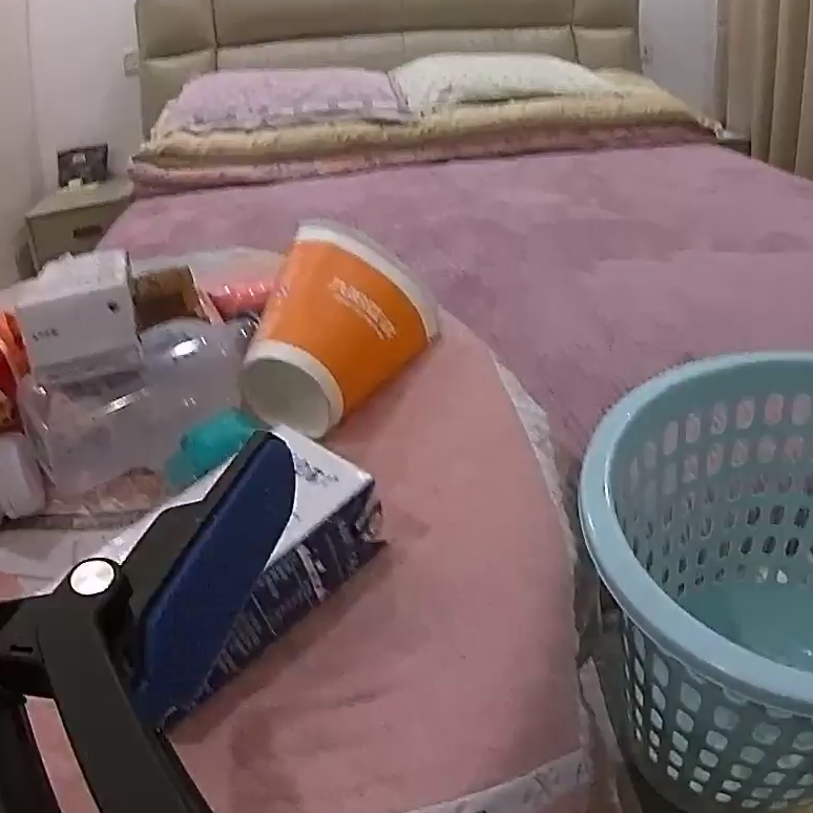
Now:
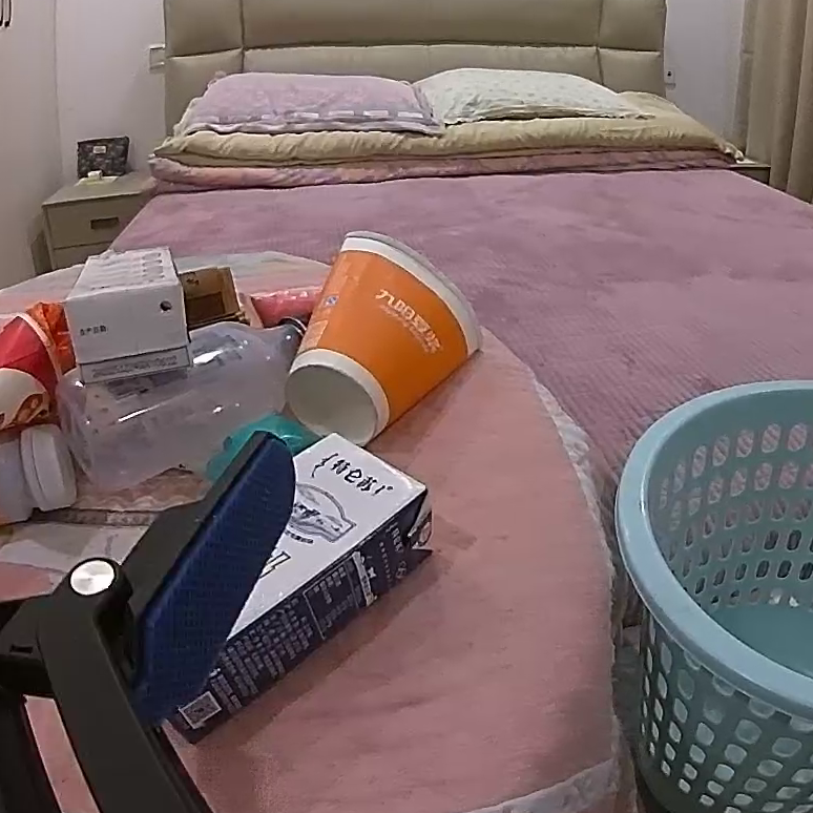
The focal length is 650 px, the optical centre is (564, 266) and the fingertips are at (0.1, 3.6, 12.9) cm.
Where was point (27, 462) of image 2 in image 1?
out of view
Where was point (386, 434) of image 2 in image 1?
[343, 424]
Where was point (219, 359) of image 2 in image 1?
[173, 358]
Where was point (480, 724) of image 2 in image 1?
[436, 717]
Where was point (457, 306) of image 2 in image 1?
[414, 290]
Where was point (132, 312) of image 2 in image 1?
[81, 314]
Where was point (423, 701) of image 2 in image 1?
[378, 694]
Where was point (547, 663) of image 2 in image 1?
[505, 653]
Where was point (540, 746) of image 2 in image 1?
[497, 739]
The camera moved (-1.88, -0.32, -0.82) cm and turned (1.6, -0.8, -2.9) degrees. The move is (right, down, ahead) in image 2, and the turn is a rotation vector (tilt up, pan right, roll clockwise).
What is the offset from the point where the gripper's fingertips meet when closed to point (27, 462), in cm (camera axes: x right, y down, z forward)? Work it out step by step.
In image 1: out of view, so can't triangulate
Estimated depth: about 19.6 cm
Right of the camera: about -22.9 cm
Down from the camera: about 8.4 cm
Offset = (right, down, depth) - fingertips = (-22.9, 8.4, 19.6) - (0.1, 3.6, 12.9) = (-23.0, 4.8, 6.7) cm
Would the fingertips close on that exact spot? no
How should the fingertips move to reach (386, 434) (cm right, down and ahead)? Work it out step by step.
In image 1: (343, 424)
Lens distortion: too large to triangulate
Estimated depth: about 31.0 cm
Right of the camera: about -9.0 cm
Down from the camera: about 8.4 cm
Offset = (right, down, depth) - fingertips = (-9.0, 8.4, 31.0) - (0.1, 3.6, 12.9) = (-9.1, 4.8, 18.1) cm
Would the fingertips close on that exact spot? no
